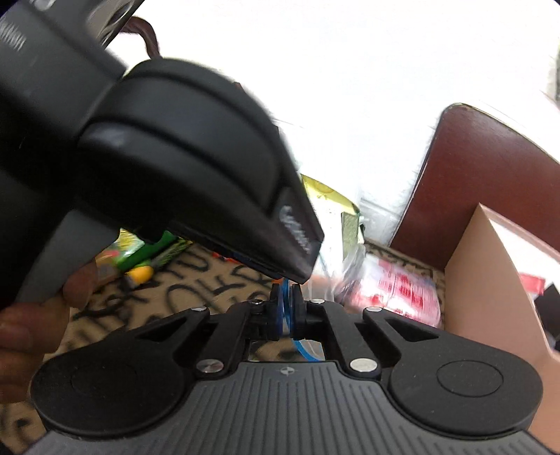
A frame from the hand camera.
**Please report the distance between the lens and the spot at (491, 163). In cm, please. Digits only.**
28.3

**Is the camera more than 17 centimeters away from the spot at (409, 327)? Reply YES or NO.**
NO.

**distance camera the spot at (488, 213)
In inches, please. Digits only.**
11.8

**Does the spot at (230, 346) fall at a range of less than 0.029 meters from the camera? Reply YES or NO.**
NO.

